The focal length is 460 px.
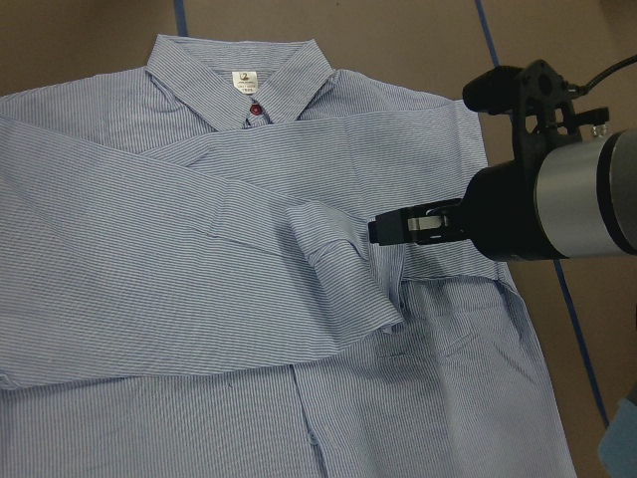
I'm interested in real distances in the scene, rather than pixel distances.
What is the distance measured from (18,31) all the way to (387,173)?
1.248ft

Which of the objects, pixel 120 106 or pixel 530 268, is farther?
pixel 530 268

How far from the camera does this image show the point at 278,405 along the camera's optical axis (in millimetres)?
408

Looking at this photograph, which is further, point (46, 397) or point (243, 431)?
point (243, 431)

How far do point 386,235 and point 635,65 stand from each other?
60.0cm

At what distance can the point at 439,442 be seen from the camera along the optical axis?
0.445m

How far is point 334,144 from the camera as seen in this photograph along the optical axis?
1.618ft

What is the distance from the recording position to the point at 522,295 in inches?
20.82

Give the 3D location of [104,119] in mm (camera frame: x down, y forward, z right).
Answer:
(-112, 424, -197)

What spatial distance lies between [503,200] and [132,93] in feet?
1.134

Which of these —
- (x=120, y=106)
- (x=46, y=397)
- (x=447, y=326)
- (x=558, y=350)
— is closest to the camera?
(x=46, y=397)

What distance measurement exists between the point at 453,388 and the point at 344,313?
14.9 cm

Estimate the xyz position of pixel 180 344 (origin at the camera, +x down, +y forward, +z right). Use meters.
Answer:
(0.084, 0.382, -0.114)

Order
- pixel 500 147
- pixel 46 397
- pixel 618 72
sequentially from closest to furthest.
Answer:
pixel 46 397 < pixel 500 147 < pixel 618 72

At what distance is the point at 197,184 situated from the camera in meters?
0.434

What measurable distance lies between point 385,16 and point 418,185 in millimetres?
224

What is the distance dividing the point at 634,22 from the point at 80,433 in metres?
0.943

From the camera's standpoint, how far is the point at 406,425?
440mm

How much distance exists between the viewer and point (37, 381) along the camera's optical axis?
34.3 centimetres

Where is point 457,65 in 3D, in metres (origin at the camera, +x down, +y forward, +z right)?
(-0.225, 0.590, 0.176)

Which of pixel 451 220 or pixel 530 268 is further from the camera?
pixel 530 268

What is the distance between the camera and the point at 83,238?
1.278 ft

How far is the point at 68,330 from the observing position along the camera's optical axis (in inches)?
13.99
